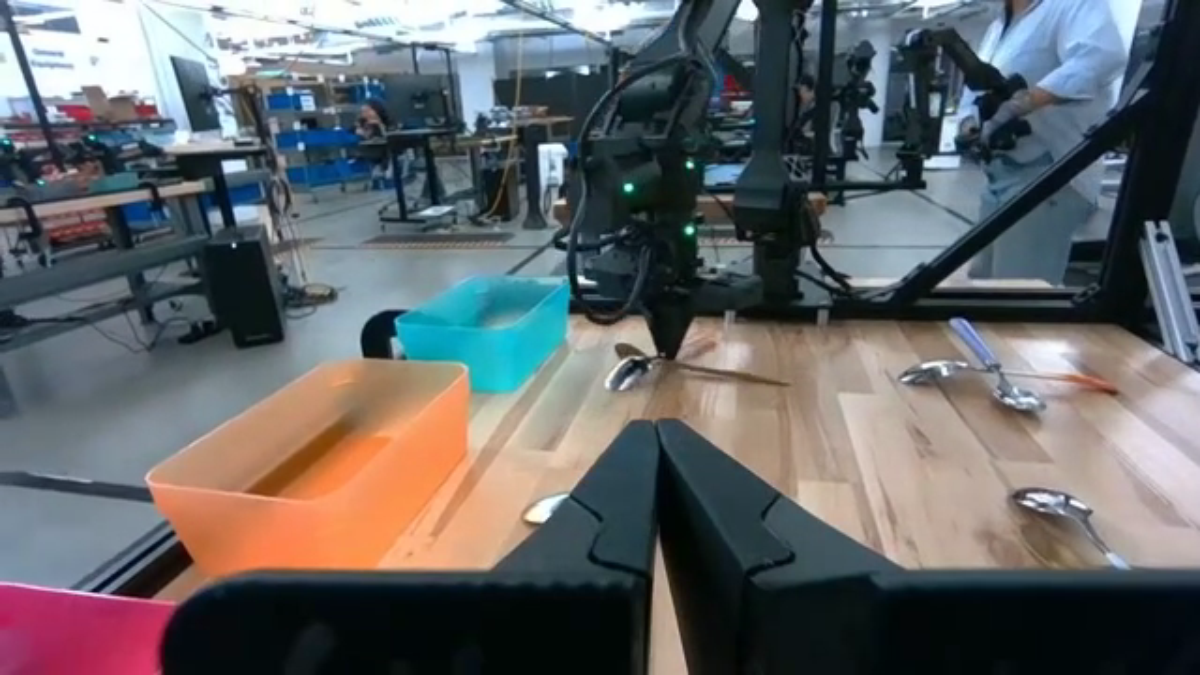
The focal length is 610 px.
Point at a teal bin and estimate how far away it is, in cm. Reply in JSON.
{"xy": [469, 330], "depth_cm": 56.2}
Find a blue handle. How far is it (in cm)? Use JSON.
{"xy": [960, 325], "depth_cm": 59.0}
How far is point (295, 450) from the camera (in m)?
0.46
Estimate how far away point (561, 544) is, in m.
0.06
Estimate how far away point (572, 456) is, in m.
0.47
